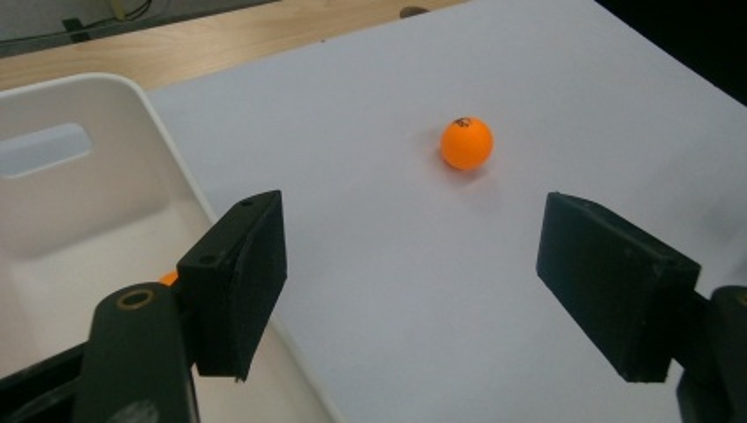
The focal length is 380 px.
Give me the direct distance from the bin at (x=80, y=106) to the ball at (x=467, y=141). No need to be exact.

234 mm

The ball — how wide is it in reality? No need to be exact.

40 mm

